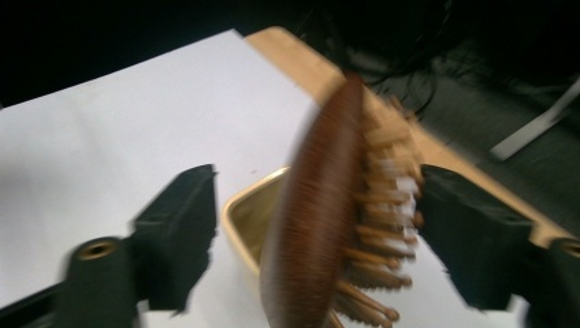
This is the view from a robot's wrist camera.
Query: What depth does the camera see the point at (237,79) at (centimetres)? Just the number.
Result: 47.0
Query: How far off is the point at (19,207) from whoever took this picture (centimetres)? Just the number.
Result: 33.0
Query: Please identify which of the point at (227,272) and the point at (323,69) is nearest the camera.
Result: point at (227,272)
